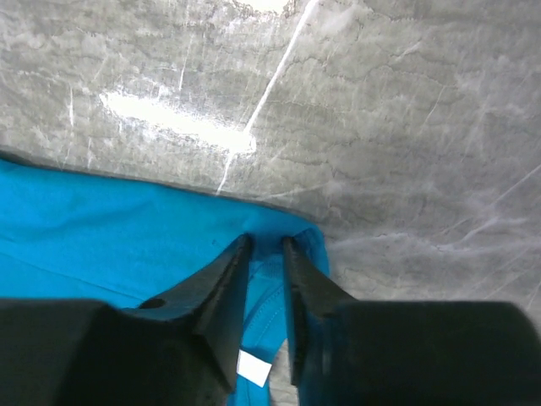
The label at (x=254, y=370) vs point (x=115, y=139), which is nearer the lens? Point (x=115, y=139).
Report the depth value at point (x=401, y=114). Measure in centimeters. ~11.5 cm.
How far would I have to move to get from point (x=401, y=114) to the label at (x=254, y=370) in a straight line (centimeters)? ~15.9 cm.
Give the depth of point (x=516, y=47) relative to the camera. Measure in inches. ~3.9 in.
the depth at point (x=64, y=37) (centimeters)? ~13.1 cm.
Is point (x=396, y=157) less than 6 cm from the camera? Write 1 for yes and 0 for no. 0
